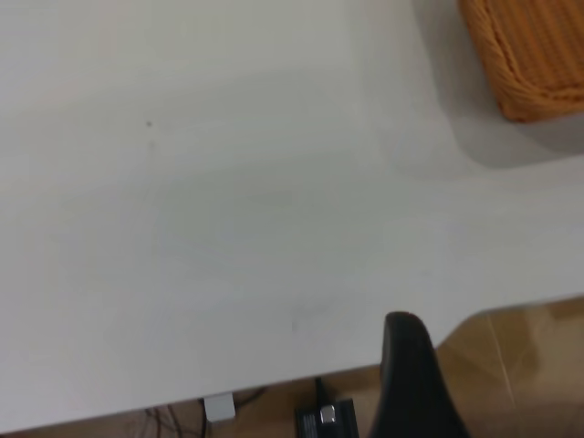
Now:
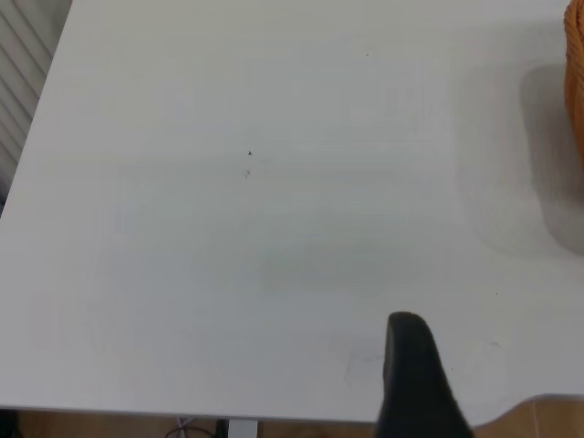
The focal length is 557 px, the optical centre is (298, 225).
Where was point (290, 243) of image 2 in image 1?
[212, 213]
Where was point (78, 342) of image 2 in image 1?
[16, 362]
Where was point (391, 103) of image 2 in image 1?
[287, 42]
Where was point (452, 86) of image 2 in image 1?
[344, 11]
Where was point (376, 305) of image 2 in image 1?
[309, 258]
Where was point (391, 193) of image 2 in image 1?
[303, 140]
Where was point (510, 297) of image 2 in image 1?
[435, 222]
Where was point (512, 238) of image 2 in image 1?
[428, 163]
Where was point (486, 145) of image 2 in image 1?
[389, 70]
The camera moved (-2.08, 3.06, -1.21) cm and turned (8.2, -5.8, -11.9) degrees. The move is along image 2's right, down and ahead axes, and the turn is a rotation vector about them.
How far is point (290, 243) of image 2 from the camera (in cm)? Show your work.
In image 1: (212, 213)
Lens distortion: small
With the camera's turn undone = (212, 213) rotated by (-8.2, 5.8, 11.9) degrees = (264, 281)
Shift in y = 281 − 243 = 38 px
Pixels from centre = 281 − 225 = 56 px
Depth = (focal length × move down − pixels from centre × move ahead) / shift = (557 × 3.06 − 56 × (-1.21)) / 38 = (1704.42 − (-67.76)) / 38 = 1772.18 / 38 = 46.6 cm
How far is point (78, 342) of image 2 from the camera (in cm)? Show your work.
In image 1: (16, 362)
Lens distortion: small
With the camera's turn undone = (16, 362) rotated by (-8.2, 5.8, 11.9) degrees = (45, 385)
Shift in y = 385 − 342 = 43 px
Pixels from centre = 385 − 225 = 160 px
Depth = (focal length × move down − pixels from centre × move ahead) / shift = (557 × 3.06 − 160 × (-1.21)) / 43 = (1704.42 − (-193.6)) / 43 = 1898.02 / 43 = 44.1 cm
